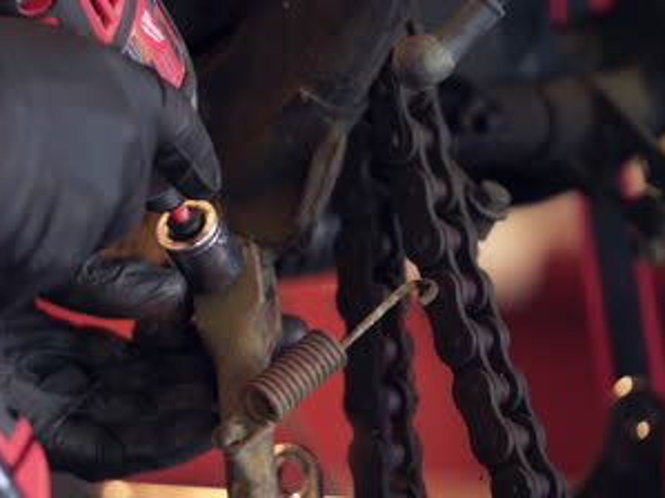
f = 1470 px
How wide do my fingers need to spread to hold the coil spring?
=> About 1.7 cm, judging by the image.
